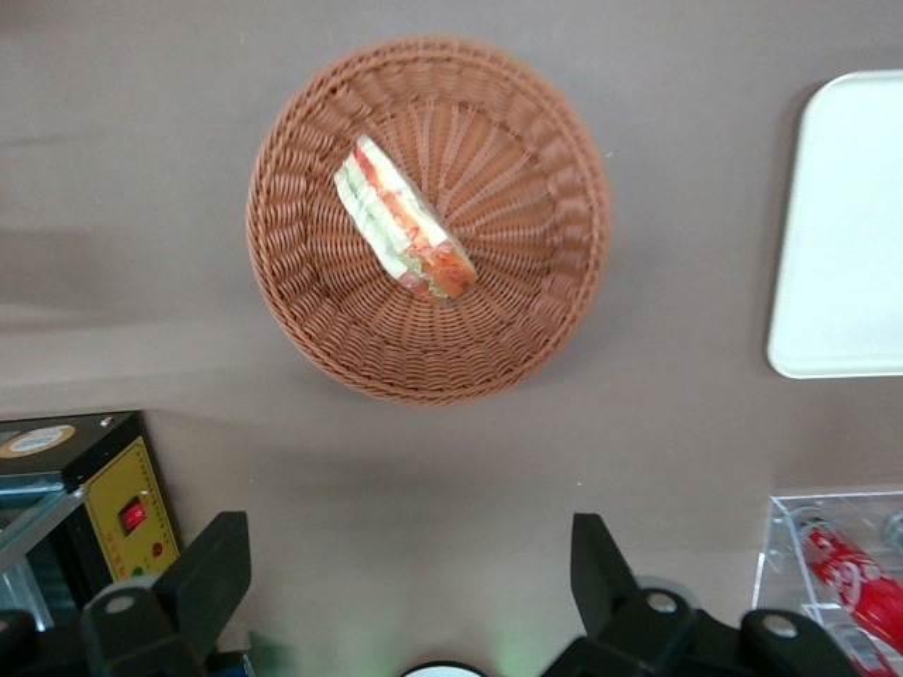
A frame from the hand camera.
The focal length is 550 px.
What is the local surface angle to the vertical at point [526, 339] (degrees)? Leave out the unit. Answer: 34
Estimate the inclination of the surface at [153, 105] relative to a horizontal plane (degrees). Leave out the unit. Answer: 0
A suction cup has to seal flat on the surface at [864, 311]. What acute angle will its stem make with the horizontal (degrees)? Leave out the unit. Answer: 89
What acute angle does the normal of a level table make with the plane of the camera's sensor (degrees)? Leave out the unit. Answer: 72
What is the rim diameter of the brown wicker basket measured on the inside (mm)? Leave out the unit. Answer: 275
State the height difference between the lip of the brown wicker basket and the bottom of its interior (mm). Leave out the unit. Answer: 45
